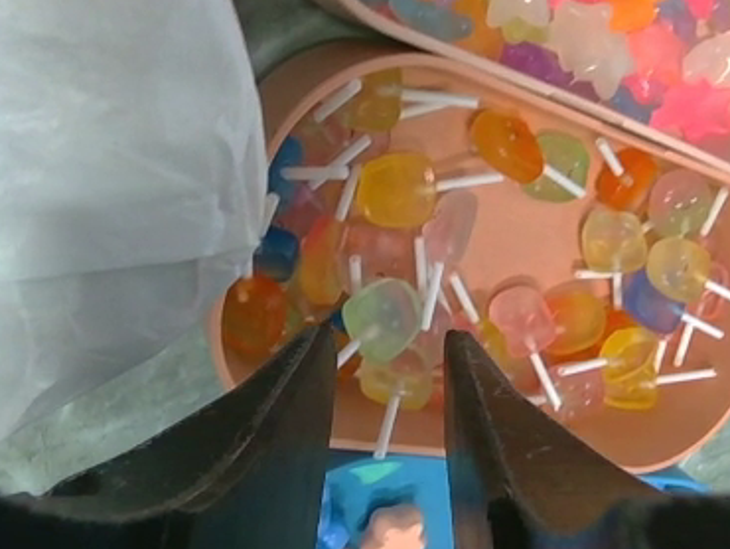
Q1. How far back from the lens is the spot at pixel 145,413 (inches)? Answer in a sentence.
A1. The camera depth at the spot at pixel 145,413 is 9 inches.

Q2. Please compute the straight-line distance between the spot at pixel 628,85 and the spot at pixel 145,413. I need it in inches. Answer in a sentence.
A2. The direct distance between the spot at pixel 628,85 and the spot at pixel 145,413 works out to 7 inches.

Q3. I need the actual distance from the spot at pixel 464,6 to the spot at pixel 586,279, not the on-screen one. I need it in inches. Answer in a sentence.
A3. The straight-line distance between the spot at pixel 464,6 and the spot at pixel 586,279 is 4 inches.

Q4. Now determine: the spot at pixel 300,89 or the spot at pixel 456,216, which is farther from the camera? Answer in a sentence.
A4. Ranking the spot at pixel 300,89 and the spot at pixel 456,216 by depth, the farther comes out as the spot at pixel 456,216.

Q5. From the camera, how far is the spot at pixel 586,279 (inches)? Answer in a sentence.
A5. Along the camera's viewing axis, the spot at pixel 586,279 is 10 inches out.

Q6. is the spot at pixel 628,85 behind the spot at pixel 464,6 depth-wise
A6. yes

Q7. need distance the spot at pixel 525,358 to the spot at pixel 300,89
I need it in inches. Answer in a sentence.
A7. The segment joining the spot at pixel 525,358 and the spot at pixel 300,89 has a length of 5 inches.

